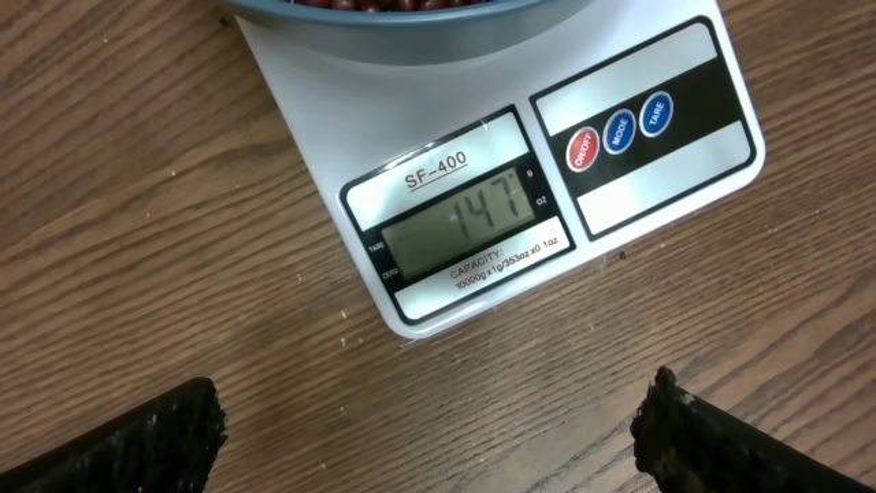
Checking alignment with the scale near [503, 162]: does the arm go left or right?
Right
How far from the tips of my gripper is the bowl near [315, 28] (centimeters)?
7.8cm
In the tool frame, what's the up-or-down component of the offset to the scale from the tool axis (centimeters)?
Up 3.0cm
how far forward must the claw go to be level with the scale
Give it in centimeters.
8.3cm
